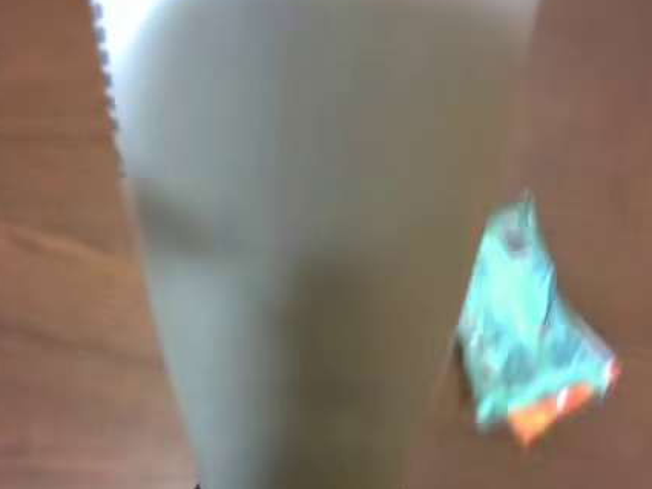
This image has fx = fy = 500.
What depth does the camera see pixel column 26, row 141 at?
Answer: ~34.9 centimetres
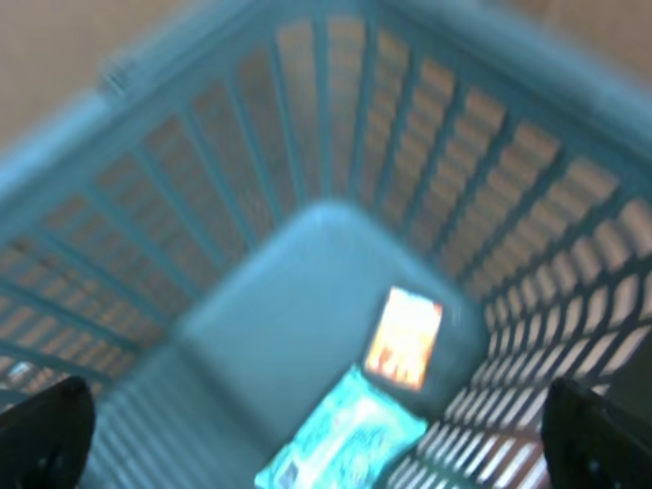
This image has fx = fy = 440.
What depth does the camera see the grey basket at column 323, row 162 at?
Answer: ~41.1 centimetres
